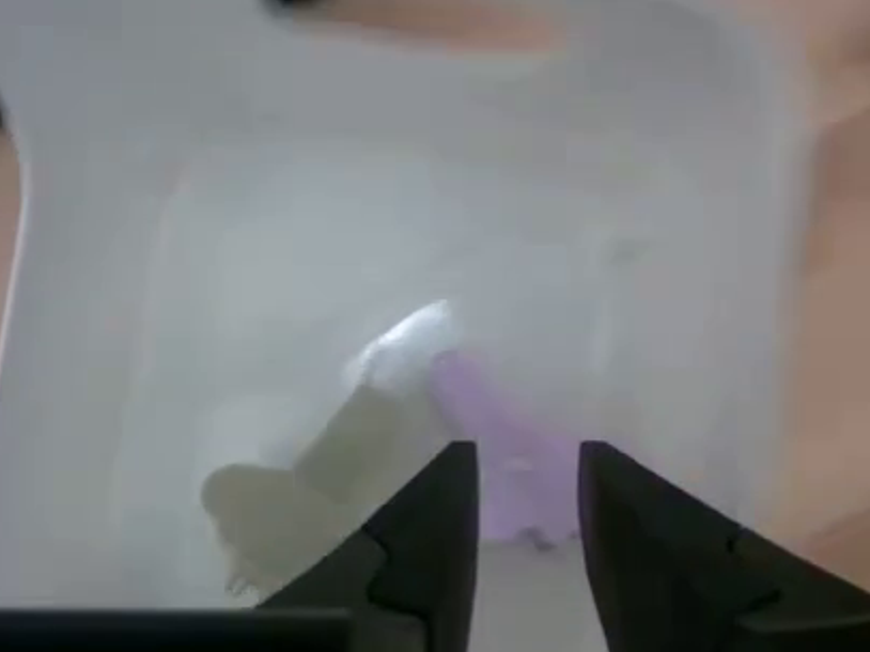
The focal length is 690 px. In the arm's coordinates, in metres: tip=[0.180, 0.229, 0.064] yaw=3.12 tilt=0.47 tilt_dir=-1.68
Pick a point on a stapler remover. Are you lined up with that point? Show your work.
Stapler remover: pixel (475, 394)
Spot straight below the gripper: (494, 454)
Gap right in the image ≈ -0.005 m
Gap up in the image ≈ 0.016 m
Image right, in the arm's axes = (cos(yaw), sin(yaw)) = (cos(3.12), sin(3.12)) = (-1.000, 0.022)
Image up, in the arm's axes = (-sin(yaw), cos(yaw)) = (-0.022, -1.000)
Move = gap right × image right + gap up × image up = -0.005 × (-1.000, 0.022) + 0.016 × (-0.022, -1.000) = (0.005, -0.016) m
Target = tip + move = (0.180, 0.229) + (0.005, -0.016) = (0.185, 0.213) m
Distance to move = √(0.005² + (-0.016)²) = 0.017 m
Lined up (within 0.02 m)? 0.017 < 0.02, so yes
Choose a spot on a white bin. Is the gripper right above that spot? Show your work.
White bin: pixel (103, 387)
Spot straight below the gripper: (494, 454)
Gap right in the image ≈ -0.100 m
Gap up in the image ≈ 0.017 m
Image right, in the arm's axes = (cos(yaw), sin(yaw)) = (cos(3.12), sin(3.12)) = (-1.000, 0.022)
Image up, in the arm's axes = (-sin(yaw), cos(yaw)) = (-0.022, -1.000)
Move = gap right × image right + gap up × image up = -0.100 × (-1.000, 0.022) + 0.017 × (-0.022, -1.000) = (0.100, -0.019) m
Target = tip + move = (0.180, 0.229) + (0.100, -0.019) = (0.280, 0.210) m
Distance to move = √(0.100² + (-0.019)²) = 0.102 m
Lined up (within 0.02 m)? 0.102 ≥ 0.02, so no
